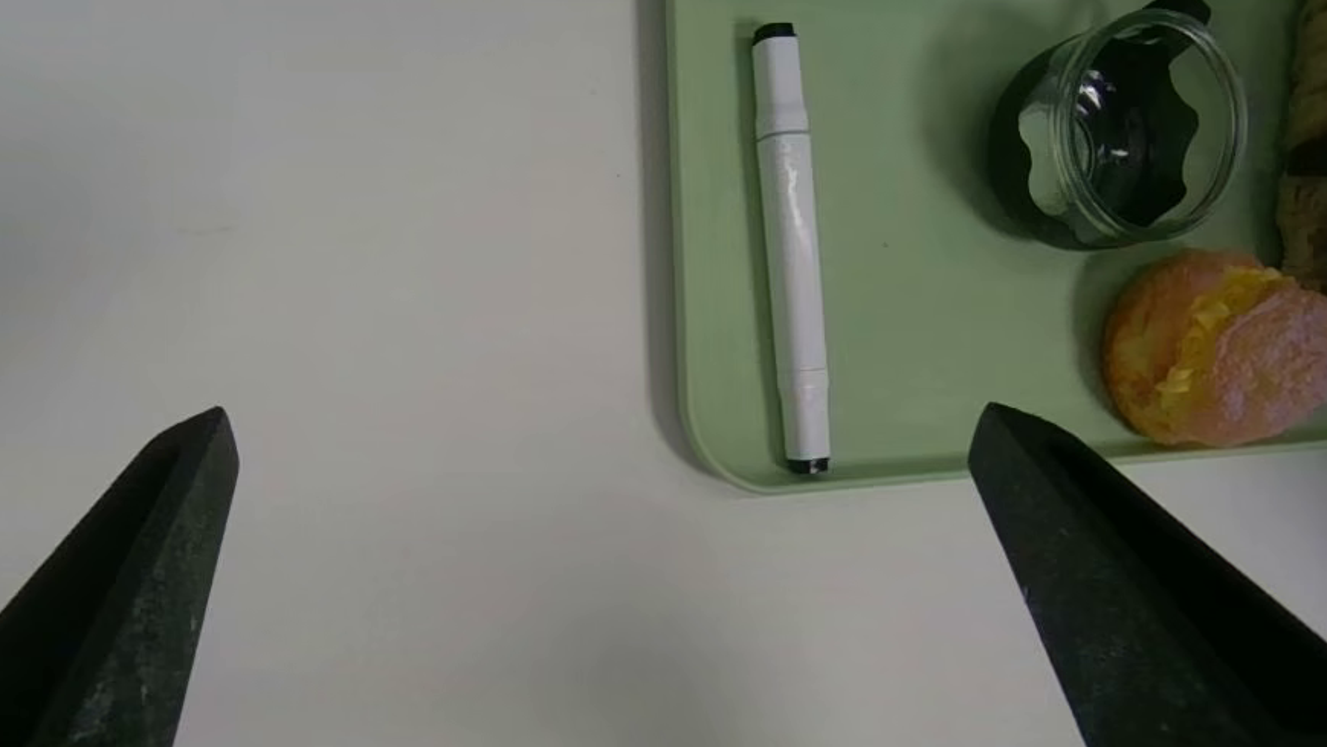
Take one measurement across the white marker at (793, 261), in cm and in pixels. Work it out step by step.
Real span ≈ 15.5 cm
Opposite edges: (772, 25), (812, 474)
Span in the image = √((812 − 772)² + (474 − 25)²) = 451 px
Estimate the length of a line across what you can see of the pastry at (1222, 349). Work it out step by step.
Real span ≈ 7.1 cm
Opposite edges: (1219, 445), (1226, 253)
Span in the image = √((1226 − 1219)² + (445 − 253)²) = 192 px
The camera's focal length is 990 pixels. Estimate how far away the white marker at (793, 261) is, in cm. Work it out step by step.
Depth = focal length × real span / span in the image = 990 × 15.5 / 451 = 34.0 cm
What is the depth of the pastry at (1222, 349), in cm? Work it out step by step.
Depth = focal length × real span / span in the image = 990 × 7.1 / 192 = 36.6 cm
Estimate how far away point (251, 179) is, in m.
0.309
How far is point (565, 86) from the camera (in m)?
0.332
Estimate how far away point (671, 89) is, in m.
0.335
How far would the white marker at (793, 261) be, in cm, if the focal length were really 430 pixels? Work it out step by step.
Depth = focal length × real span / span in the image = 430 × 15.5 / 451 = 14.8 cm
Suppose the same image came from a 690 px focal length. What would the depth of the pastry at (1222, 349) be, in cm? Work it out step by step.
Depth = focal length × real span / span in the image = 690 × 7.1 / 192 = 25.5 cm
